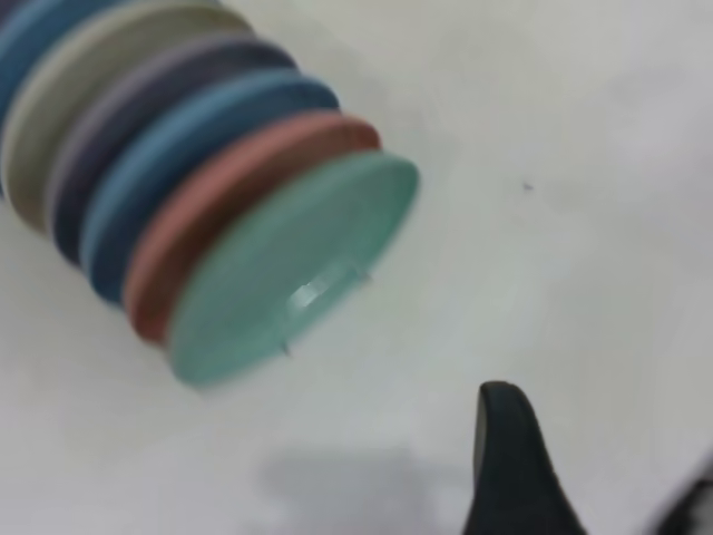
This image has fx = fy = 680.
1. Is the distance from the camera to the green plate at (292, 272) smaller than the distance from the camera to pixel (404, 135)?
Yes.
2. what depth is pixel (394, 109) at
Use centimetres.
About 56.8 cm from the camera.
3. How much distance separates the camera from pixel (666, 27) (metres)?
The depth is 0.580 m.
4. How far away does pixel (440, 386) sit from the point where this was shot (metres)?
Somewhere near 0.521 m.
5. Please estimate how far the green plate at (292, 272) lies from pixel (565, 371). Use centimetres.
Straight line: 22.3 cm.
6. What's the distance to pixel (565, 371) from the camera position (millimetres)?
Roughly 524 mm from the viewpoint.
